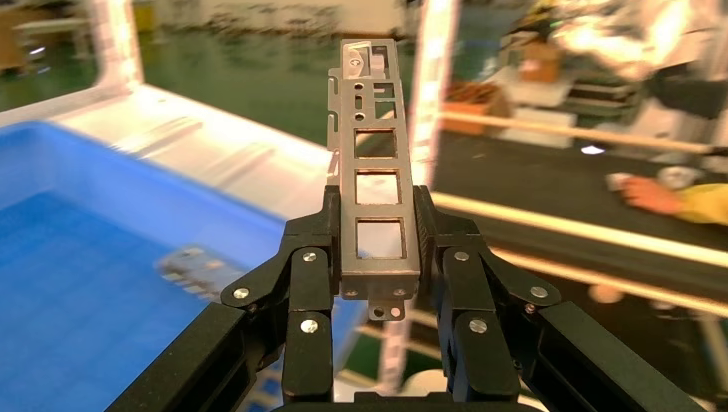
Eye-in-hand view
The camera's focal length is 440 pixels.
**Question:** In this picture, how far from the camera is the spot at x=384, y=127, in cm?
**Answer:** About 17 cm.

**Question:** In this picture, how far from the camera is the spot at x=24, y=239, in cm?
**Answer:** About 36 cm.

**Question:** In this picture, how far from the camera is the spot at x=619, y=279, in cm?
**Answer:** About 88 cm.

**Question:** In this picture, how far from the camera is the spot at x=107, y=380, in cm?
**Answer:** About 28 cm.

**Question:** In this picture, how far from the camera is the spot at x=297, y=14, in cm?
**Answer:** About 560 cm.

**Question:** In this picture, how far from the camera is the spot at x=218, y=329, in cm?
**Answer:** About 9 cm.

